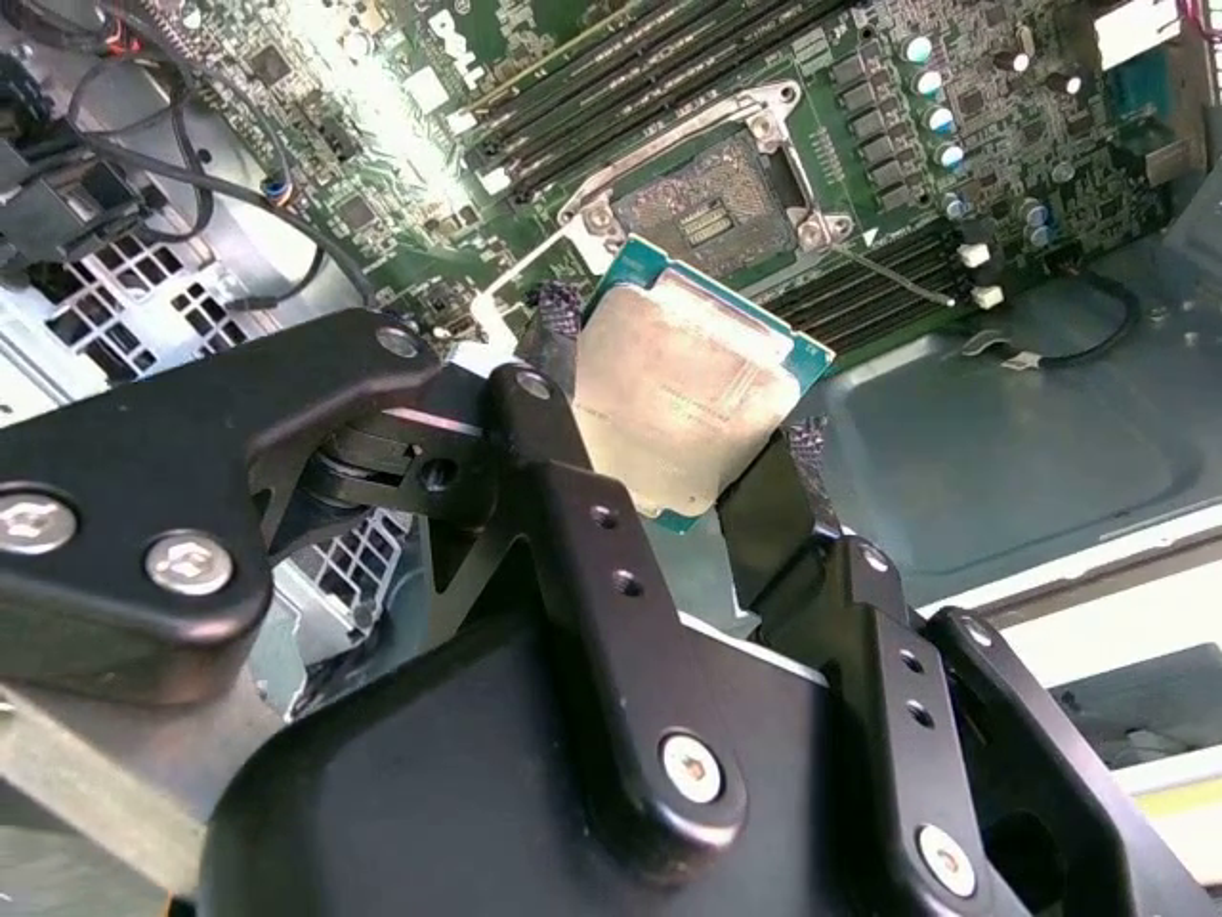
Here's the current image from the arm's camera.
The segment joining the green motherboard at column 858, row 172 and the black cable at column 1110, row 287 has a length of 107 millimetres.
